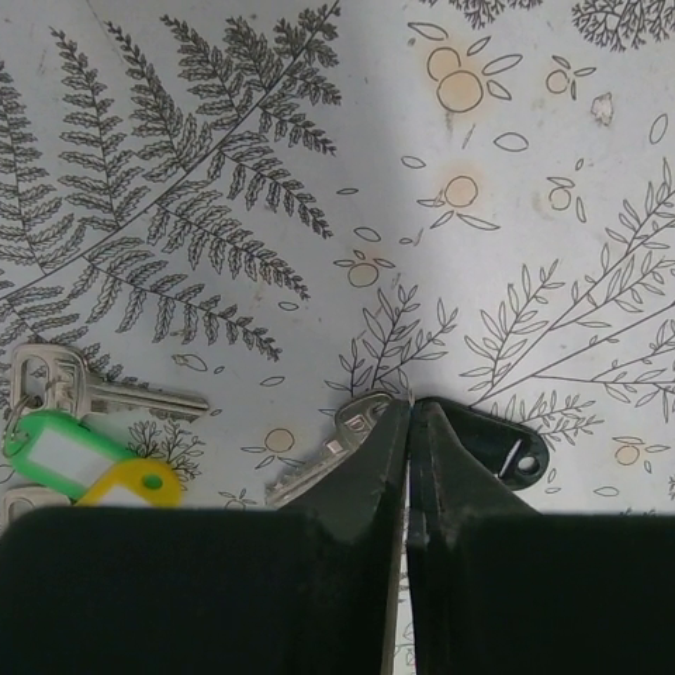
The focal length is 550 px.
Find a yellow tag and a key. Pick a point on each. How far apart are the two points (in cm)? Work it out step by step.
Yellow tag: pixel (134, 481), depth ~ 15.7 cm
Key: pixel (356, 418), depth ~ 16.0 cm
Gap across the image ~ 6.7 cm
Depth gap = 16.0 - 15.7 = 0.3 cm
Total distance = sqrt(gap across the image**2 + depth gap**2) = sqrt(6.7**2 + 0.3**2) = 6.7 cm
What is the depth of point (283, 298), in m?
0.149
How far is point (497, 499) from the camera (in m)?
0.080
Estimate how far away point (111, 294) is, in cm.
14.6
